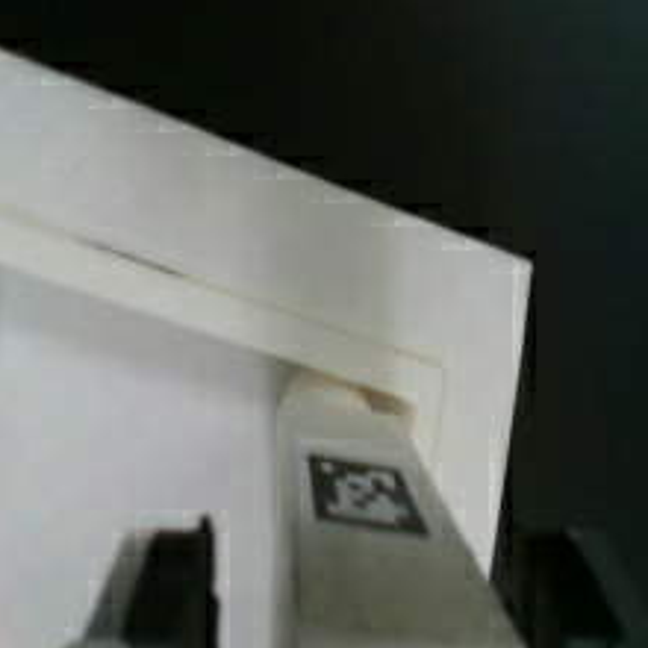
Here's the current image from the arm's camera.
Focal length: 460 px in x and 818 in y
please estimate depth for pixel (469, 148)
15.0 cm.
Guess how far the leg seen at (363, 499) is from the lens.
7.7 cm.
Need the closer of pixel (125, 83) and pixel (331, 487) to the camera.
Pixel (331, 487).
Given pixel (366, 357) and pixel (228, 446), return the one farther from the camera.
Pixel (228, 446).
